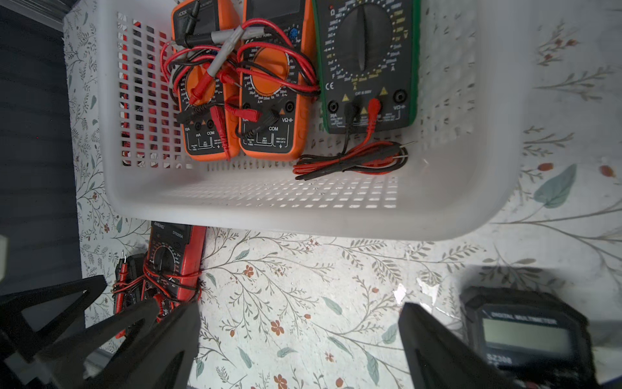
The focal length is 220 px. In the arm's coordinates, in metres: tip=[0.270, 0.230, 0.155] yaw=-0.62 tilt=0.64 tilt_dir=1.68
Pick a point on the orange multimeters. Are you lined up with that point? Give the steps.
Orange multimeters: at (270, 101)
Where the gripper would land, going straight down: (366, 243)
Error right in the picture ≈ -0.088 m
Error up in the picture ≈ 0.136 m
Picture right, in the arm's axes = (cos(yaw), sin(yaw)) = (cos(-0.62), sin(-0.62)) = (0.814, -0.581)
Picture up, in the arm's axes = (-sin(yaw), cos(yaw)) = (0.581, 0.814)
Move = error right * picture right + error up * picture up = -0.088 * (0.814, -0.581) + 0.136 * (0.581, 0.814) = (0.007, 0.162) m
New position = tip + move = (0.270, 0.230) + (0.007, 0.162) = (0.277, 0.392) m
Length of the move = sqrt(0.007^2 + 0.162^2) = 0.162 m
Lined up (within 0.02 m)? 0.162 >= 0.02, so no
